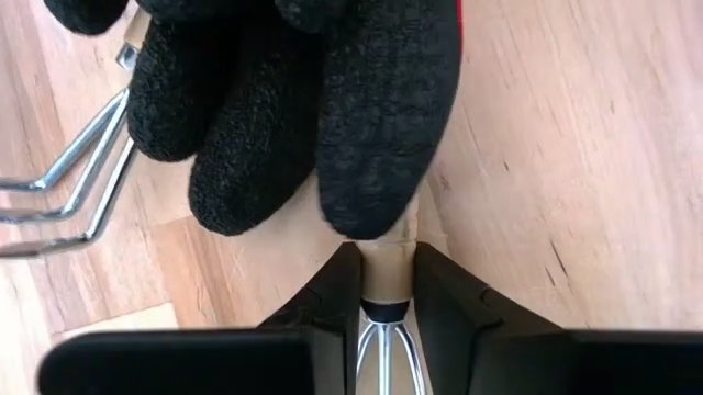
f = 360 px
Comparing the spot at (360,87) with the spot at (512,171), the nearer to the camera is the spot at (360,87).
Seen from the camera, of the spot at (326,166) and the small metal pronged hand rake seen at (383,279) the further one is the small metal pronged hand rake seen at (383,279).
From the camera's viewpoint, the closer of the spot at (375,139) and the spot at (635,176) is the spot at (375,139).
From where the picture was taken, the spot at (300,205) is about 10.7 centimeters away.
The image puts the spot at (659,170) at a depth of 10.0 centimeters.
